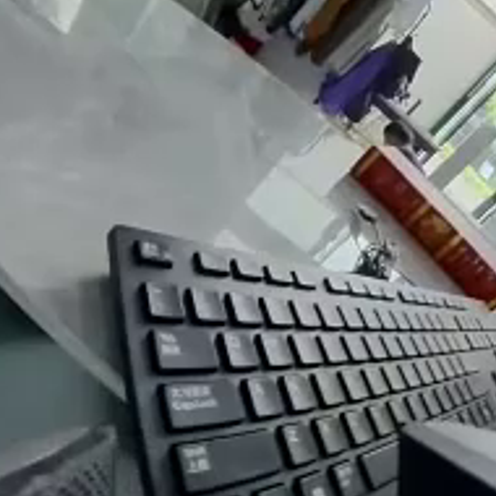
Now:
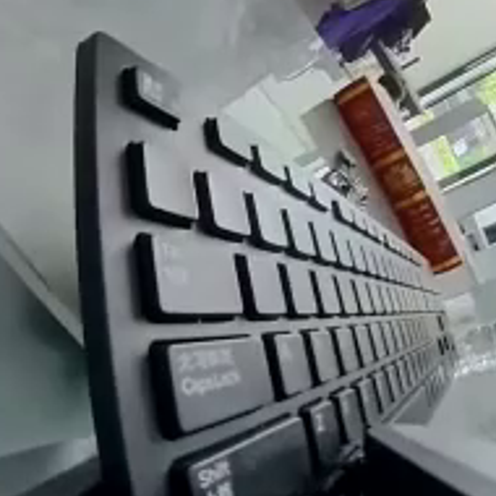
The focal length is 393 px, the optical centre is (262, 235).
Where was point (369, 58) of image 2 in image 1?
[374, 113]
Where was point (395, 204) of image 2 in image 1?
[435, 255]
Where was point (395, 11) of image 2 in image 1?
[386, 63]
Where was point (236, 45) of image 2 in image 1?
[250, 141]
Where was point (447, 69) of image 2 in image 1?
[452, 100]
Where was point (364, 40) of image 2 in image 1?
[364, 98]
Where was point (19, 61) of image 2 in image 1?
[83, 223]
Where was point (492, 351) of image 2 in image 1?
out of view
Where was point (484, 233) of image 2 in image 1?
out of view
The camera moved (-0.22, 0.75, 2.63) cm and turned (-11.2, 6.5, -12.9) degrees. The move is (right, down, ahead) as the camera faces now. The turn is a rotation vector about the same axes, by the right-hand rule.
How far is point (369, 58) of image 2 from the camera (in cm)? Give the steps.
Match in image 1: (374, 113)
Lens distortion: too large to triangulate
Depth ≈ 279.7 cm
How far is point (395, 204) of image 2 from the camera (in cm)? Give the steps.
Match in image 1: (435, 255)
Lens distortion: too large to triangulate
Depth ≈ 47.9 cm
